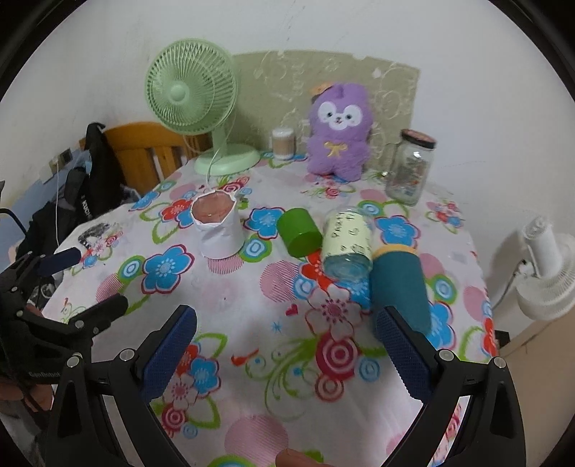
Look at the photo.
1. Using screen coordinates where y increases downward, is the dy needed to move a cursor from the green fan to the green plastic cup positive or negative?
Positive
2. Which way should a virtual pan shift the view, right or left, so that the green fan drifts toward the centre?
Left
3. If tape were laid horizontally from the left edge of the picture, which would it reach only using more tape, the green fan or the green plastic cup?
The green plastic cup
